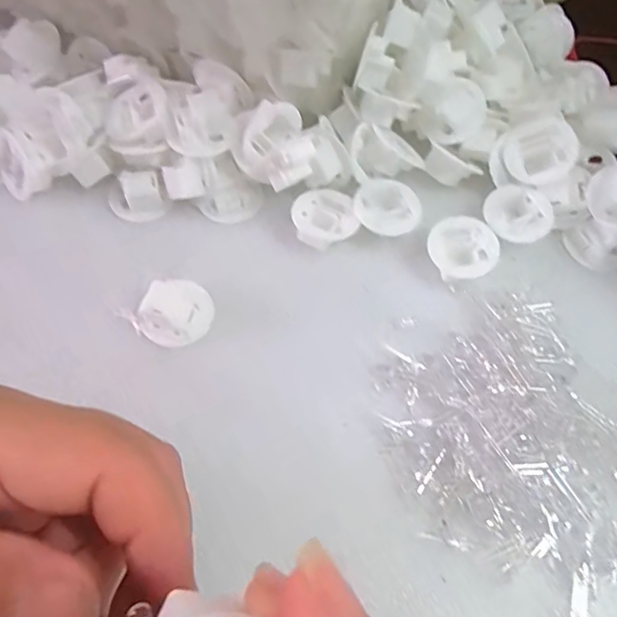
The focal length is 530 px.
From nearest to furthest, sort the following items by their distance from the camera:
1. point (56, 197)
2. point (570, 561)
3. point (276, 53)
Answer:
point (570, 561) → point (276, 53) → point (56, 197)

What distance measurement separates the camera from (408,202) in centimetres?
26.2

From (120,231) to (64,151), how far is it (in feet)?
0.145

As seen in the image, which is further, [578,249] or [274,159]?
[578,249]

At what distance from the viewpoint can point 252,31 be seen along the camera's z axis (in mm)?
237

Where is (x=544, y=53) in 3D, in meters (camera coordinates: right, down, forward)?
(0.133, -0.144, 0.301)

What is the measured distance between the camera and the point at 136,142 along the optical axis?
250mm

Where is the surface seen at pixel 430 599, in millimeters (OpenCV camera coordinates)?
(46, 109, 200)

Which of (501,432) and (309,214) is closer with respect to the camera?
(501,432)

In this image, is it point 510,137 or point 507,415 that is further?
point 510,137

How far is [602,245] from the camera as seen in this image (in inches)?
10.32

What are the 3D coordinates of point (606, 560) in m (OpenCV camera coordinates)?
(0.116, 0.099, 0.208)

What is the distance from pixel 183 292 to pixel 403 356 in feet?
0.340

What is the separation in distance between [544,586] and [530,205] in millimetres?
169

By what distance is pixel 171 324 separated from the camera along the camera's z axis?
0.776 feet

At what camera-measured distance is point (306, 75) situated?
0.801ft

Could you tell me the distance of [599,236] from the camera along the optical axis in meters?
0.262

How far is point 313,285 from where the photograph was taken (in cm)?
25.5

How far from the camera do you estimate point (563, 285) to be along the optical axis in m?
0.260

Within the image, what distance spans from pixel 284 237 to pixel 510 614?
0.186m

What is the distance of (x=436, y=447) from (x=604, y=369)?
0.089 meters

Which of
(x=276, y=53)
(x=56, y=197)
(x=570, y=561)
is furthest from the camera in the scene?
(x=56, y=197)

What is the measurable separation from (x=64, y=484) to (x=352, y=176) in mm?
205
